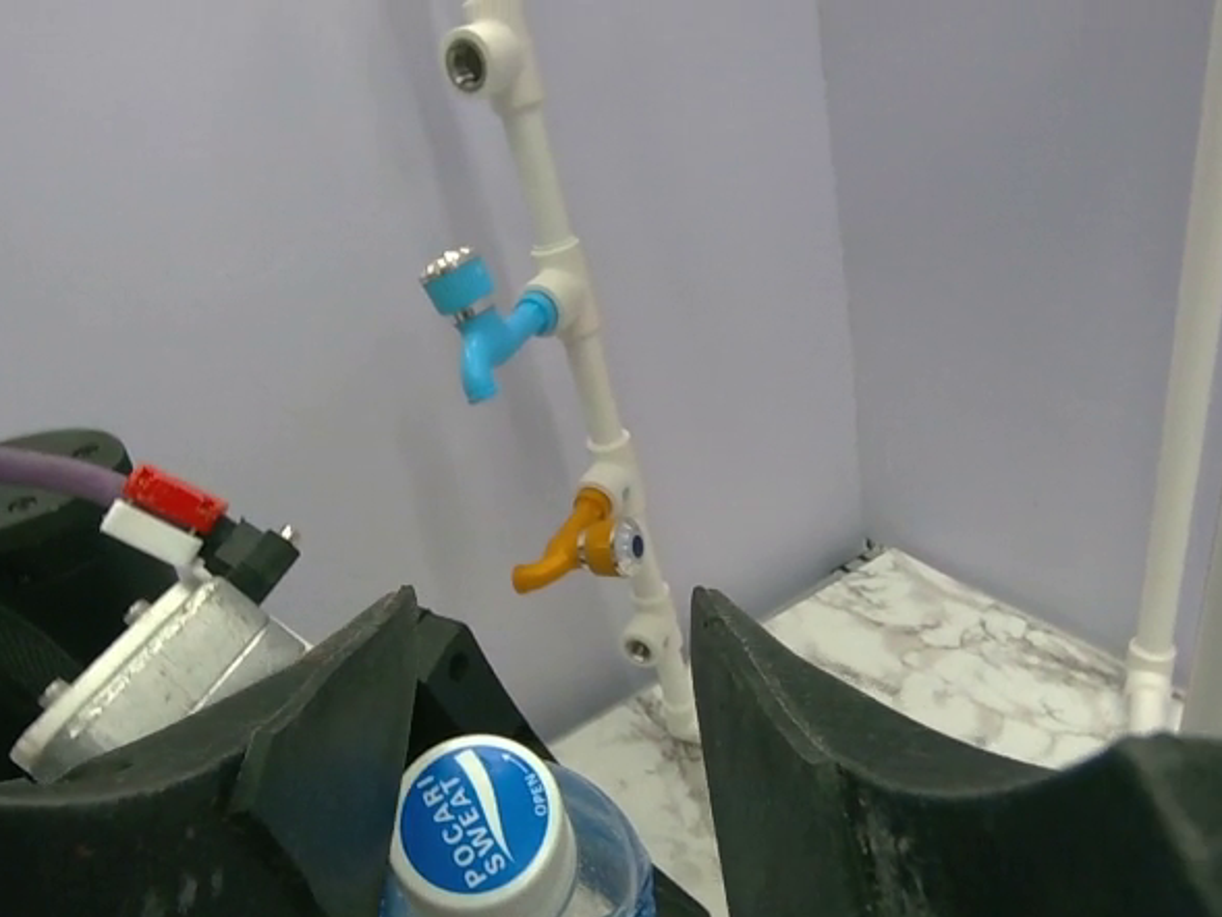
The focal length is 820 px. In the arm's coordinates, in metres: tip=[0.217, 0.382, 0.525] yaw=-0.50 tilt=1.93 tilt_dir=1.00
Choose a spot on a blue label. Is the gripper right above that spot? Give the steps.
Blue label: pixel (478, 808)
Going straight down, the gripper lands at: (619, 851)
Error right in the picture: about -0.014 m
Error up in the picture: about -0.030 m (as if seen from straight overhead; perspective puts the point's pixel above the landing spot)
Picture right, in the arm's axes = (cos(yaw), sin(yaw)) = (cos(-0.50), sin(-0.50)) = (0.878, -0.479)
Picture up, in the arm's axes = (-sin(yaw), cos(yaw)) = (0.479, 0.878)
Move = error right * picture right + error up * picture up = -0.014 * (0.878, -0.479) + (-0.030) * (0.479, 0.878) = (-0.027, -0.020) m
New position = tip + move = (0.217, 0.382) + (-0.027, -0.020) = (0.190, 0.362) m
Distance to move = sqrt((-0.027)^2 + (-0.020)^2) = 0.034 m
Lined up (within 0.02 m)? 0.034 >= 0.02, so no
